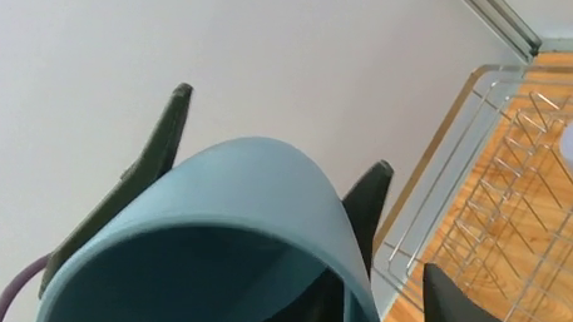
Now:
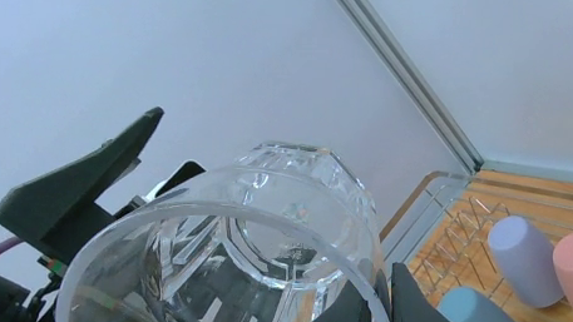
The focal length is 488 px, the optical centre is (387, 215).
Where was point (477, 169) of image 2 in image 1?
[533, 53]
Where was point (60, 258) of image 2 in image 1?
moved
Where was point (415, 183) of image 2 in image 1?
[460, 85]
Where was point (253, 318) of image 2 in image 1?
moved
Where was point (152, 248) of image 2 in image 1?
moved
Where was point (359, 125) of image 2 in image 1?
[380, 25]
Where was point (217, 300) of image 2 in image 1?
moved
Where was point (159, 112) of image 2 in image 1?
moved
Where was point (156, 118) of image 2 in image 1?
moved
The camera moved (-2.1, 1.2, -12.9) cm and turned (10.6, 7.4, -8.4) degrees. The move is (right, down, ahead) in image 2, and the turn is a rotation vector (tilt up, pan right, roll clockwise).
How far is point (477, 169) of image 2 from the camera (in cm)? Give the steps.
In image 1: (533, 53)
Lens distortion: small
Without the rotation = (533, 53) rotated by (-10.6, -7.4, 8.4) degrees = (476, 168)
Parallax in x = 476 - 477 = -1 px, too small to triangulate
Depth by eye ≈ 97.7 cm
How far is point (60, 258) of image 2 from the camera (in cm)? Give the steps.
In image 1: it moved, so can't triangulate
Depth by eye ≈ 21.5 cm
